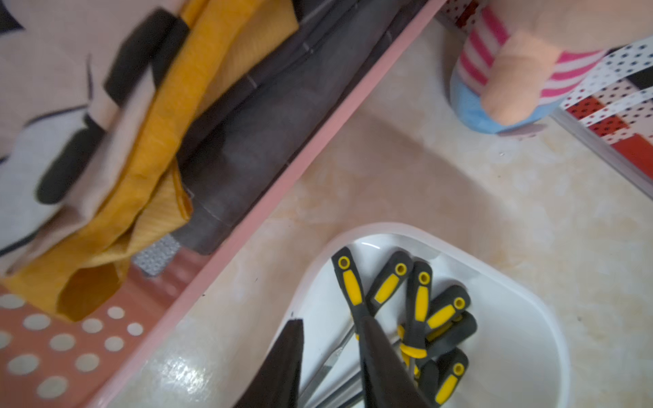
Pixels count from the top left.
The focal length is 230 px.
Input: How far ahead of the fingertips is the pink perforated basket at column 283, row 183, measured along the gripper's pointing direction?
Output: 2.6 cm from the fingertips.
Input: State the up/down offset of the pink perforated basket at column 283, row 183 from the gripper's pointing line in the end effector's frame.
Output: Target offset 5.1 cm up.
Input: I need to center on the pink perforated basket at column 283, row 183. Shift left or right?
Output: That's left.
